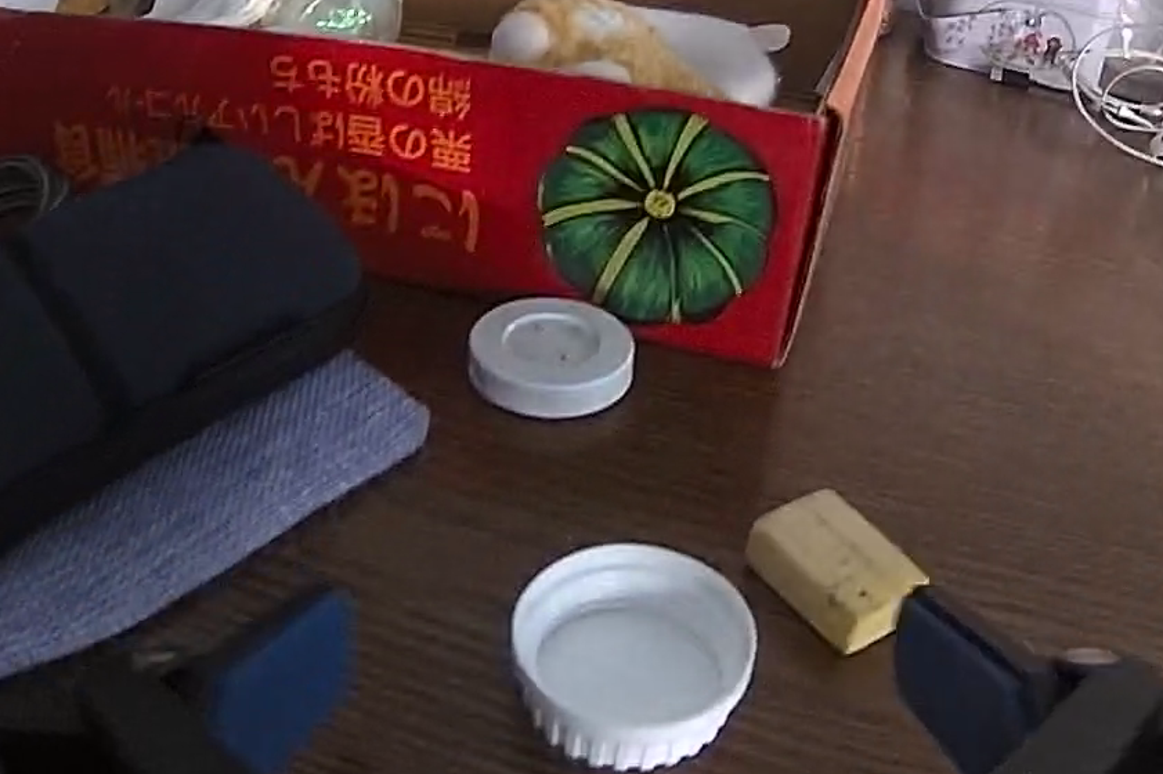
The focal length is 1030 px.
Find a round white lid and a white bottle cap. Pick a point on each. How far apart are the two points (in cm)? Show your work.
Round white lid: at (551, 360), depth: about 25.0 cm
White bottle cap: at (634, 654), depth: about 17.3 cm
Difference in the image plane: about 5.4 cm
Depth difference = 25.0 - 17.3 = 7.7 cm
Straight-line distance = sqrt(difference in the image plane^2 + depth difference^2) = sqrt(5.4^2 + 7.7^2) = 9.4 cm
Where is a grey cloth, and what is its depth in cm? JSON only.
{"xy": [143, 536], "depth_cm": 18.8}
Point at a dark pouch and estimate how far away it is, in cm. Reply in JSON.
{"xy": [53, 350], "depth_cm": 18.2}
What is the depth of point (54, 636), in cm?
16.4
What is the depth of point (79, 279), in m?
0.20
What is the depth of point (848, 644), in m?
0.19
